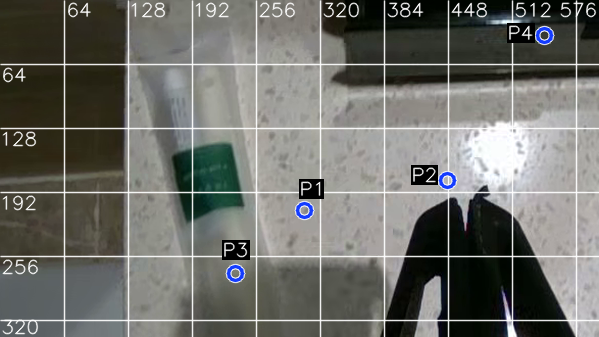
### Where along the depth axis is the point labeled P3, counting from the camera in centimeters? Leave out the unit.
26

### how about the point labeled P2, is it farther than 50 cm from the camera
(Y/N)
N

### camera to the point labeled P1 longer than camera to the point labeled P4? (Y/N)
Y

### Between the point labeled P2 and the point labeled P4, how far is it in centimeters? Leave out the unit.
7

